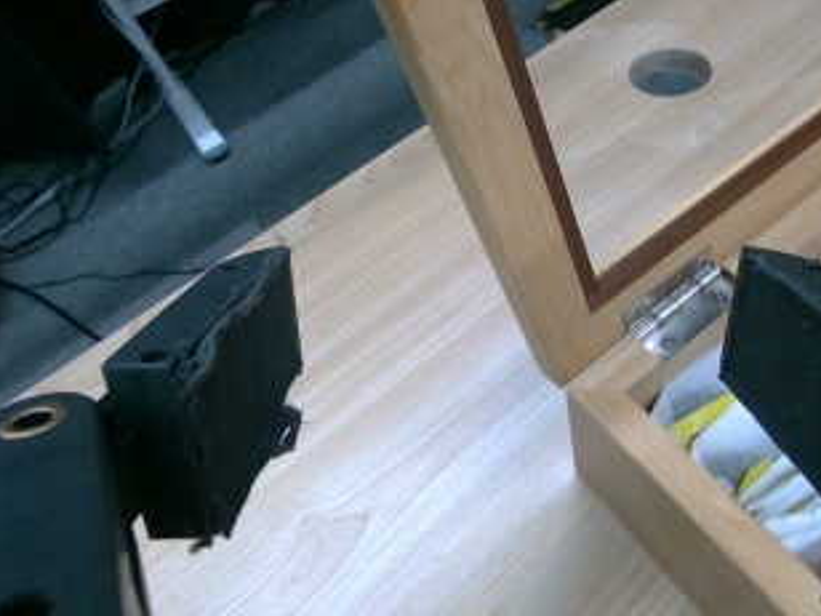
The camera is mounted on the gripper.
width of the hinge at (686, 302)? Tell me briefly.
1.8 centimetres, roughly.
How far away from the viewer does the wooden box sit? Tell me briefly.
It's about 31.7 centimetres away.
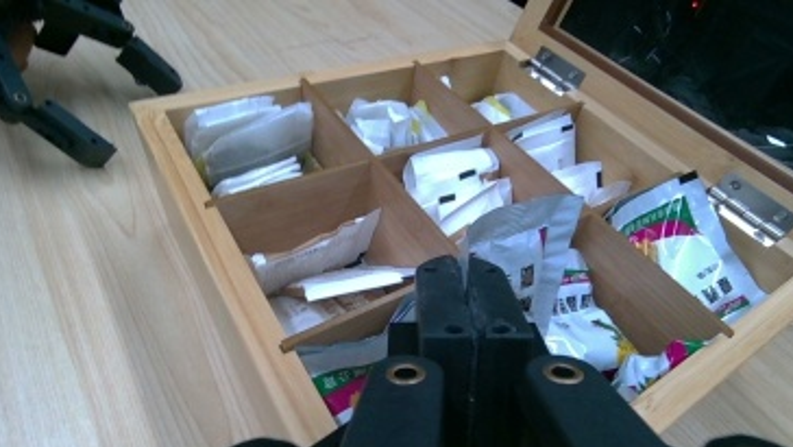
How far away from the viewer does the hinge at (743, 203) sit? Tell me briefly.
It's about 22.6 centimetres away.
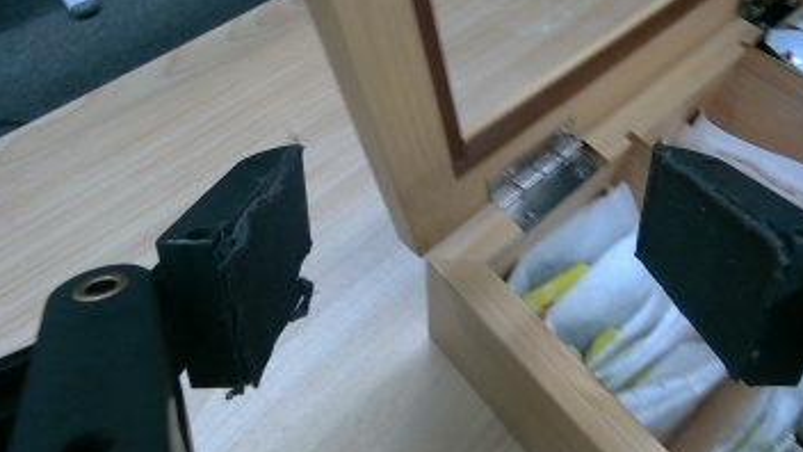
How far away from the viewer does the hinge at (539, 181) sit? Tell me briefly.
It's about 15.5 centimetres away.
